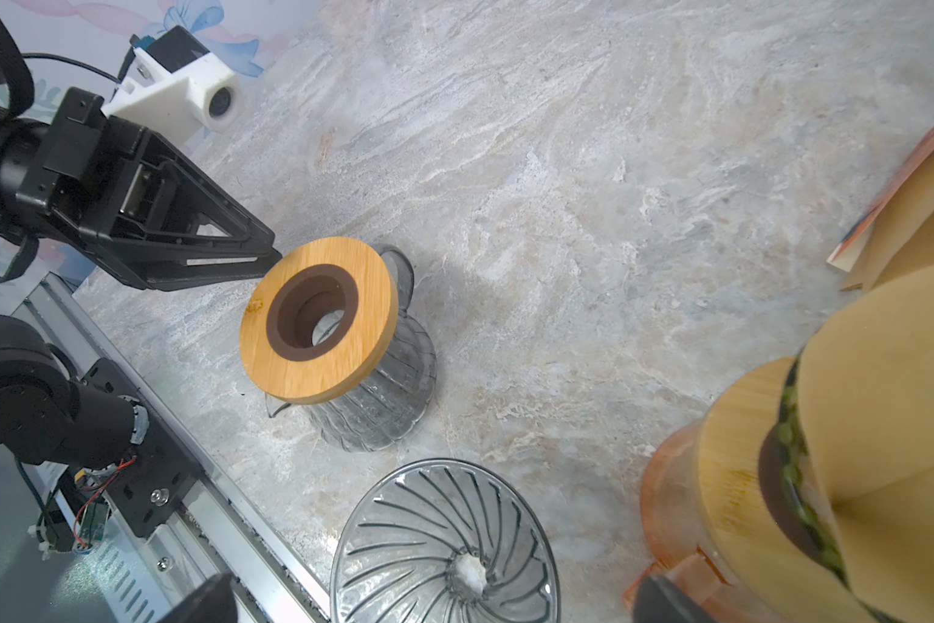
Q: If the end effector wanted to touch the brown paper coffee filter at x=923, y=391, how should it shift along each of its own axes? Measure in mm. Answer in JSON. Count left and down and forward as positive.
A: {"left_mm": -145, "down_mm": -27, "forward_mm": 41}
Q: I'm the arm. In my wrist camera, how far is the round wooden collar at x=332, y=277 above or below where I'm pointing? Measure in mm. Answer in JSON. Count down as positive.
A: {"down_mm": -21}
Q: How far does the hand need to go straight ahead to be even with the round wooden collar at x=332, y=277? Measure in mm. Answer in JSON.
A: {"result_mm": 179}
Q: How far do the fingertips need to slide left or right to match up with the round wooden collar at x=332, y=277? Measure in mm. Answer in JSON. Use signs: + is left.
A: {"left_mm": 60}
